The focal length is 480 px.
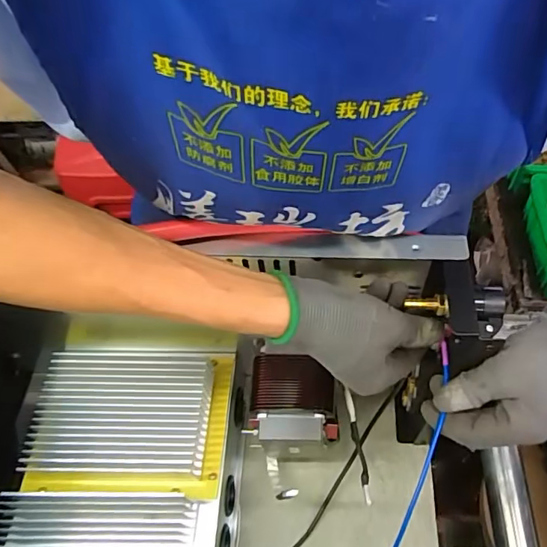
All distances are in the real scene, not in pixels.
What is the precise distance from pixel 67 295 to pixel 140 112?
11.0 centimetres

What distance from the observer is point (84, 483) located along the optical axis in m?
0.49

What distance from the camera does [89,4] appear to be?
0.22 m

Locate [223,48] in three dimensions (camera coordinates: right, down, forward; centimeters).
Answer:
(-1.9, -9.1, 21.5)

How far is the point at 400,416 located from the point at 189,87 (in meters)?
0.45

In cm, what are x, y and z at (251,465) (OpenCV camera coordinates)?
(-2.4, 22.4, 55.1)

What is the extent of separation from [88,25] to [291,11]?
0.09m

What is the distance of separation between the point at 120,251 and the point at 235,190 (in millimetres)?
80

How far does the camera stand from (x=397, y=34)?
19.4 cm

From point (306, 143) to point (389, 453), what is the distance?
42.4 centimetres

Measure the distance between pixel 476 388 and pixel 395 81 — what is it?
0.23 metres

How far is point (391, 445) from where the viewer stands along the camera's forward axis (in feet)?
1.80

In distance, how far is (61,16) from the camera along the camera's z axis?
0.23 metres

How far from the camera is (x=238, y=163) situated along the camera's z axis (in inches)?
10.68

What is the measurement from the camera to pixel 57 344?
68.6cm

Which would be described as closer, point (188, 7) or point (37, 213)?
point (188, 7)

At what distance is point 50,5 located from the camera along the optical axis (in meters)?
0.22

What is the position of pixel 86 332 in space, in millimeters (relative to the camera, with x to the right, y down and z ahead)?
(-210, 71, 584)

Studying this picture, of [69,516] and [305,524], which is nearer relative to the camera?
[69,516]

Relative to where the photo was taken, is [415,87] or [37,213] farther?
[37,213]

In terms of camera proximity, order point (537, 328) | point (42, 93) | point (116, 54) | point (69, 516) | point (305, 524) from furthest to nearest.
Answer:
point (305, 524), point (69, 516), point (42, 93), point (537, 328), point (116, 54)

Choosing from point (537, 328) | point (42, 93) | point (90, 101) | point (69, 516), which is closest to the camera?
point (90, 101)

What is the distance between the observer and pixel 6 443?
0.60 m
